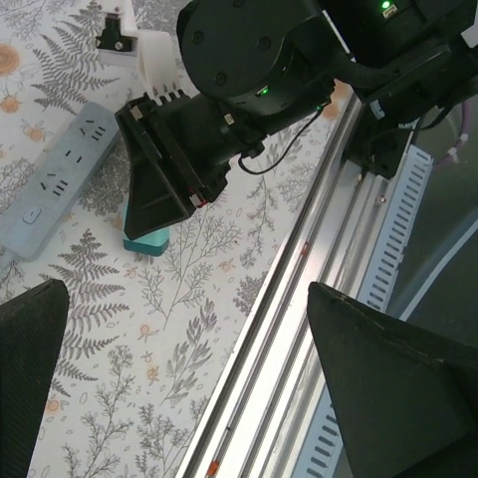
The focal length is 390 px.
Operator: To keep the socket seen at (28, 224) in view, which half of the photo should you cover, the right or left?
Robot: right
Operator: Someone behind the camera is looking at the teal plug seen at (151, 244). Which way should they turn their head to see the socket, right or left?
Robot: left
